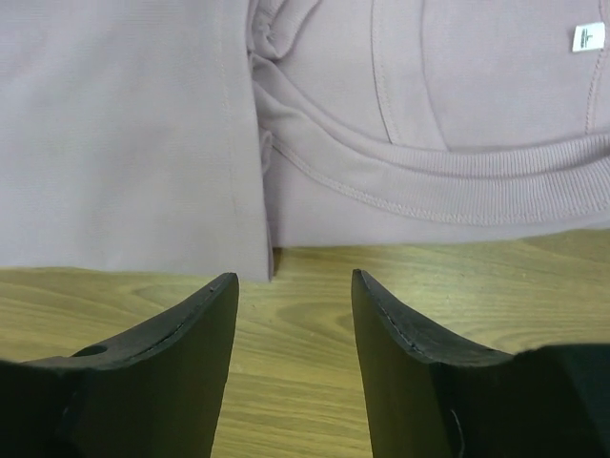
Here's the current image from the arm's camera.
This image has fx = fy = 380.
1. Estimate the true distance between pixel [174, 281] and pixel [388, 147].
14.6 centimeters
2. How far does pixel [388, 147] lie from the point of view of this shot?
20.0 centimeters
3. Distance of pixel [143, 197] from camera < 10 centimeters?
Nope
4. What's the camera depth reading for pixel [398, 220]?
20.7 centimeters
5. Give me the depth of pixel [147, 219].
22.0 centimeters
